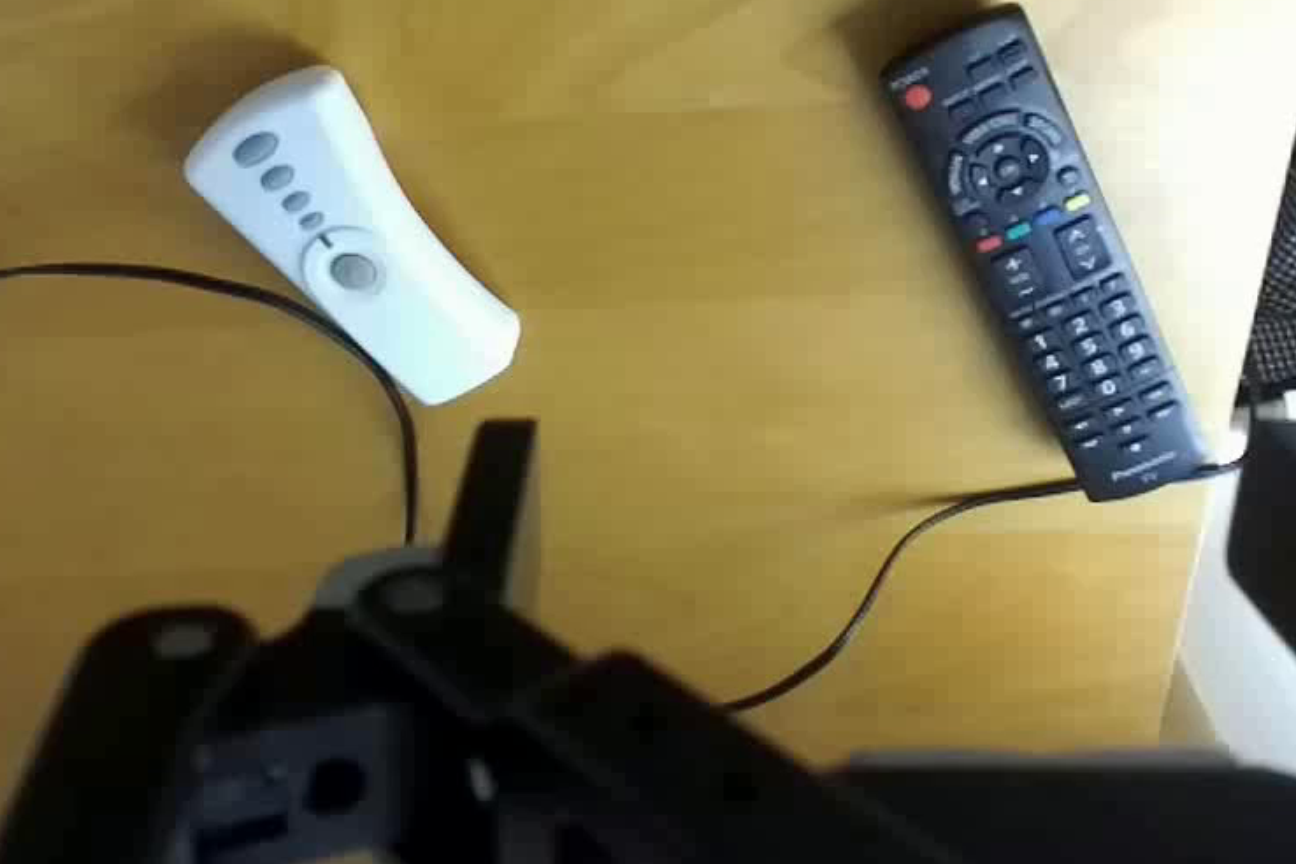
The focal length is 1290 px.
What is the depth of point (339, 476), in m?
0.529
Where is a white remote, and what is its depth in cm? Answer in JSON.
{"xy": [285, 162], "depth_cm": 42.0}
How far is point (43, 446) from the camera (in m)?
0.519
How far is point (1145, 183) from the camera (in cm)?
45.7
